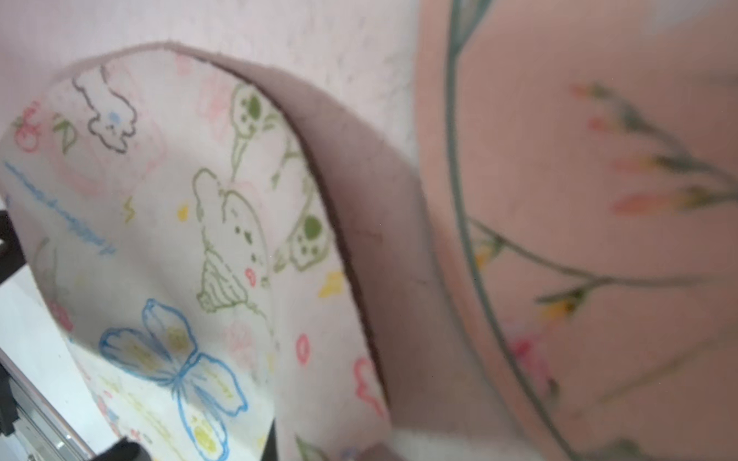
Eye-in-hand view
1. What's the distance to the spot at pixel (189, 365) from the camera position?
11.3cm
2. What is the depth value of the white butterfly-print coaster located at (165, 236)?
9.3cm
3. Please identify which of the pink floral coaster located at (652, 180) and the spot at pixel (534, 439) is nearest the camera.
the pink floral coaster located at (652, 180)
